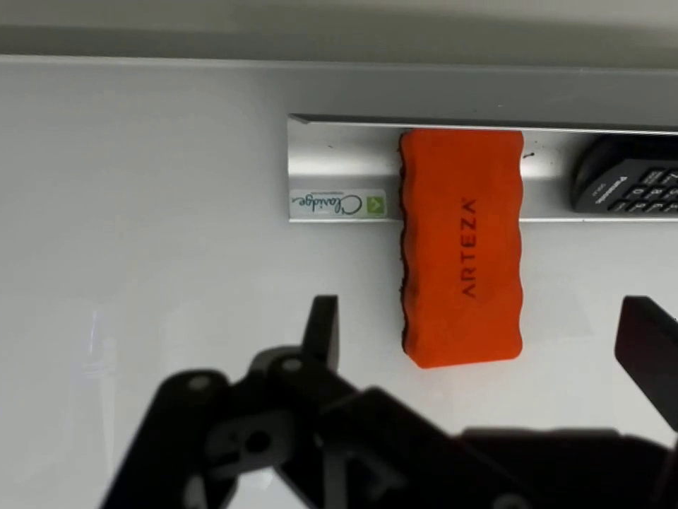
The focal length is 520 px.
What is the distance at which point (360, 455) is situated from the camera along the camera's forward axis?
0.09 m

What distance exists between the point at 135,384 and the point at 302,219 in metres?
0.13

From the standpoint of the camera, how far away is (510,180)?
0.23 metres

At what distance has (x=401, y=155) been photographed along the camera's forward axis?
0.800 ft

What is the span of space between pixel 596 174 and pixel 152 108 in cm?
23.3

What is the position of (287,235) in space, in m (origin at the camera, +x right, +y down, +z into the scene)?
(-0.027, -0.010, 0.284)

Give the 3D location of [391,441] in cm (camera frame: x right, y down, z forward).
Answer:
(0.9, 3.1, 8.5)

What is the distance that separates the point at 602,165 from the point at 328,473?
217mm

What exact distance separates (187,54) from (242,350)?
6.75 inches

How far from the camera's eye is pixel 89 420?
28.8 cm

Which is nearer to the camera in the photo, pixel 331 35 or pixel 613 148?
pixel 613 148

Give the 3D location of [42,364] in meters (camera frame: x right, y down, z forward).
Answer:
(-0.154, 0.057, 0.283)

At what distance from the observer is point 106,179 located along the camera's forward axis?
0.918 ft

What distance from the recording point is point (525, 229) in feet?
0.96

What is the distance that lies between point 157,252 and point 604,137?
23.7 centimetres

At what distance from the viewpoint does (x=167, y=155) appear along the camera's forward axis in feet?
0.93

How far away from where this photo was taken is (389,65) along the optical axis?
0.31m

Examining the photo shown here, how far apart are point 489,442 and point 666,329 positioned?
2.82 inches

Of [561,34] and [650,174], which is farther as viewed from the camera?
[561,34]

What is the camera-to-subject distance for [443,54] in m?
0.33
